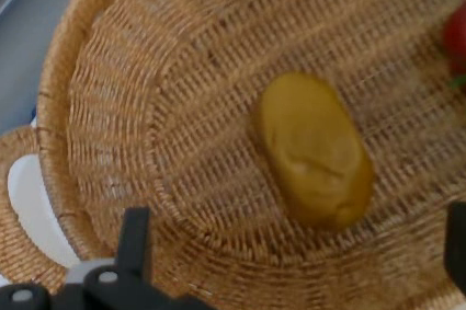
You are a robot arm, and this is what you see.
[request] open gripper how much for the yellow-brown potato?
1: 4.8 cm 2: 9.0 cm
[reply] 1: 4.8 cm
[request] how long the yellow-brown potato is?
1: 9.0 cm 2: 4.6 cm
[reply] 1: 9.0 cm
